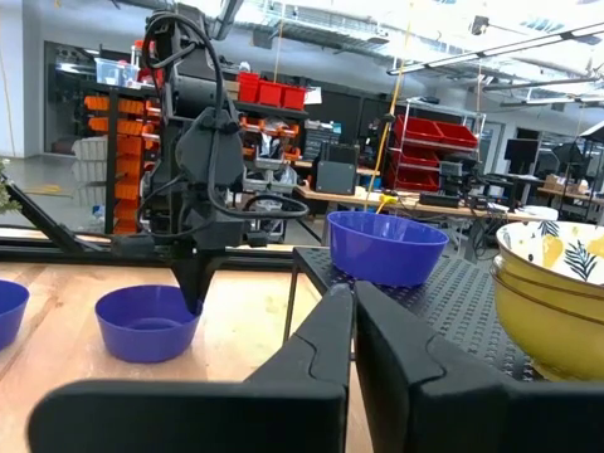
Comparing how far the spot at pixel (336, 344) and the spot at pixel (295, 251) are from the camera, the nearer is the spot at pixel (336, 344).
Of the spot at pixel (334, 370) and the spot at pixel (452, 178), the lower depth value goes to the spot at pixel (334, 370).
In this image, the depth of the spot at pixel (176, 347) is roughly 45 cm.
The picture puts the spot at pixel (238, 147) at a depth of 43 cm.
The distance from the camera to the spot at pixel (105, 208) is 266 cm.
